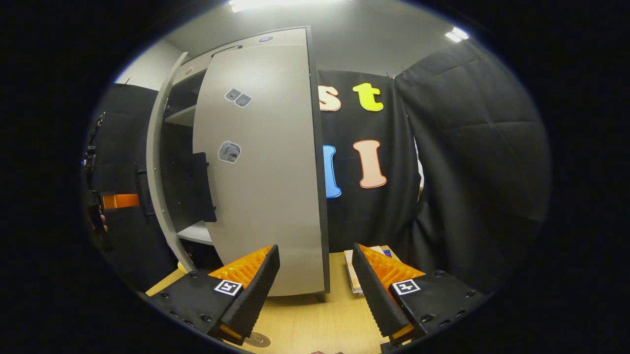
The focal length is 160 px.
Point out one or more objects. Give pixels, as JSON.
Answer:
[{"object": "pale wooden table", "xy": [315, 319]}, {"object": "round disc", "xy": [257, 339]}]

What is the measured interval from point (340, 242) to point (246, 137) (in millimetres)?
854

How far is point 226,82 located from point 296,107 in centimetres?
18.7

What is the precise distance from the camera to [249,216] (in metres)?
0.30

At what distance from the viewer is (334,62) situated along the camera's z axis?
34.69 inches

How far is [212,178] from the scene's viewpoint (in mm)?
273

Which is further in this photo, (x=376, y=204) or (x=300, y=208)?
(x=376, y=204)

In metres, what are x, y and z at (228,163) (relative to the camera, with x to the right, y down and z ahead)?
(-0.176, -0.038, 0.276)

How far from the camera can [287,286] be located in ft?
1.14

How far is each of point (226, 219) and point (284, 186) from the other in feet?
0.51

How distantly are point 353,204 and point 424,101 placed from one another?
33.44 inches

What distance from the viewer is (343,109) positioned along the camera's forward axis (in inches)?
34.41

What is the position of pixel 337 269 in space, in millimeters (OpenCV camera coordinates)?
(108, 511, 675)

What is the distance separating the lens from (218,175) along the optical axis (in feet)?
0.90

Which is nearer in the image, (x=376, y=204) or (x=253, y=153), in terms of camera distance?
(x=253, y=153)

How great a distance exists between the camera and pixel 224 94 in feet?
0.82

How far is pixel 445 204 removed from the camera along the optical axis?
613mm

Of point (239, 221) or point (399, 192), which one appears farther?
point (399, 192)
